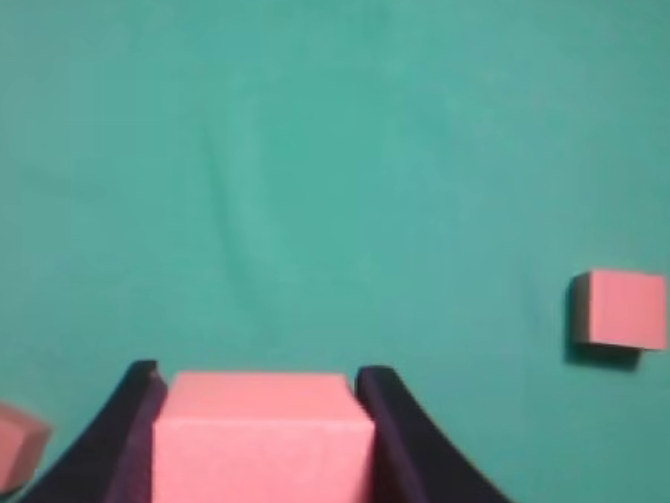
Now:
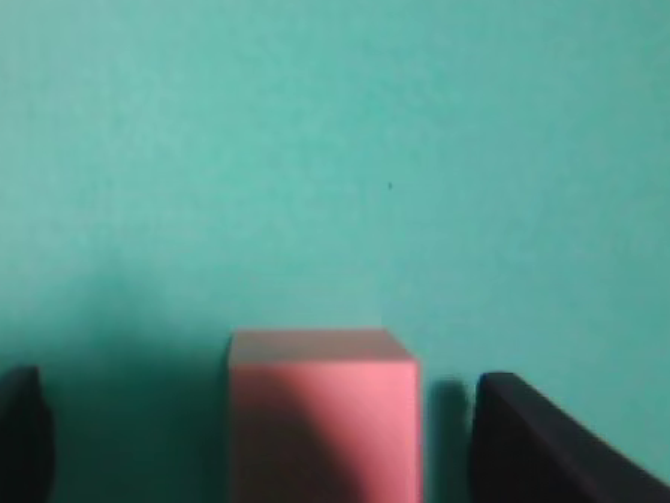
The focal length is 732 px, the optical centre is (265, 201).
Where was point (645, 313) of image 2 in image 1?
out of view
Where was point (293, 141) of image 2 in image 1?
[603, 203]
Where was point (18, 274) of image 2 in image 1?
[478, 246]
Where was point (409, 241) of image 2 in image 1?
[653, 250]
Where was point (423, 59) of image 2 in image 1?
[663, 175]
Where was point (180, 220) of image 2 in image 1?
[550, 231]
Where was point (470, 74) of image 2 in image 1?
out of view
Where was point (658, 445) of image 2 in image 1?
out of view
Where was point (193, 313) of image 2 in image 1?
[553, 270]
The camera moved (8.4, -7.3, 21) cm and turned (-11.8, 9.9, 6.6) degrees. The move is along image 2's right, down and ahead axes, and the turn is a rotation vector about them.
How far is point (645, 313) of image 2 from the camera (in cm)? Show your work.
In image 1: out of view, so can't triangulate
Estimated depth ~ 14.2 cm
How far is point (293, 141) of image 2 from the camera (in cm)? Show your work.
In image 1: (603, 203)
Lens distortion: small
Corrected for the turn = (603, 203) rotated by (11.8, -9.9, -6.6) degrees = (455, 24)
Disparity in x = 455 - 293 = 162 px
Pixels from centre = 455 - 265 = 190 px
Depth = (focal length * move right - pixels from centre * move ahead) / disparity = (732 * 8.4 - 190 * 21) / 162 = (6148.8 - 3990) / 162 = 2158.8 / 162 = 13.3 cm
